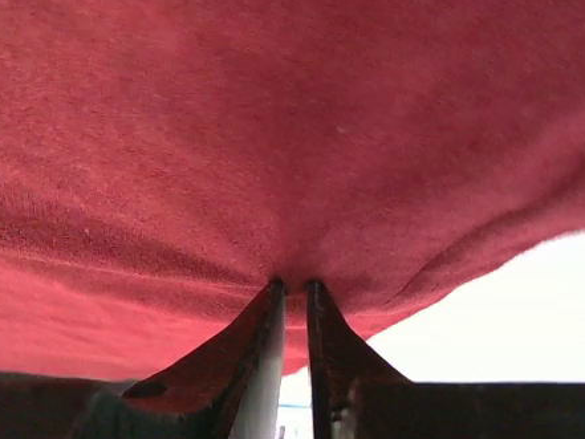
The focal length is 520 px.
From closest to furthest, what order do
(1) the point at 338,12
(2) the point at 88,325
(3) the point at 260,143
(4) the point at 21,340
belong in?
(1) the point at 338,12, (3) the point at 260,143, (2) the point at 88,325, (4) the point at 21,340

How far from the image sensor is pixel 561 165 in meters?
0.105

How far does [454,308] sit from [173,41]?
0.409 ft

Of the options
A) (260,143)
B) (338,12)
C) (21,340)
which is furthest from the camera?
(21,340)

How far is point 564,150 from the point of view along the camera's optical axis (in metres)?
0.102

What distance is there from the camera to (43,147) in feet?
0.337

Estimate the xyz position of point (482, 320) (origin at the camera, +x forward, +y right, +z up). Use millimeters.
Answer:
(178, 66, -35)

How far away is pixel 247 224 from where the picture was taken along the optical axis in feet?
0.405

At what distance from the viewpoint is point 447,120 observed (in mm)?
95

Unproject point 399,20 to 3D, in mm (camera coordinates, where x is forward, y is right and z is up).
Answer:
(77, 16, 29)

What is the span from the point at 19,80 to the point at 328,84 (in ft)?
0.170

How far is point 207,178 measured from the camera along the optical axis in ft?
0.362

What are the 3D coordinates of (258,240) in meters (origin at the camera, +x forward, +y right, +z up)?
(0.129, -0.008, -0.005)

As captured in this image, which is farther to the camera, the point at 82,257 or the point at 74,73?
the point at 82,257

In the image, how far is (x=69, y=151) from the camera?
0.341 ft

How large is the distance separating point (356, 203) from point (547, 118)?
0.042m

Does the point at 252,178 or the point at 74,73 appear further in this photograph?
the point at 252,178

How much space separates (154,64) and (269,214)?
46 mm

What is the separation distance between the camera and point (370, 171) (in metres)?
0.108

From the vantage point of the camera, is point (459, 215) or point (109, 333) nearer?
point (459, 215)

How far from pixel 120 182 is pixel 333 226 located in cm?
4.9

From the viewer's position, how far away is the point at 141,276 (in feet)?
0.458

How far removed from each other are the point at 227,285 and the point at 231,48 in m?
0.077
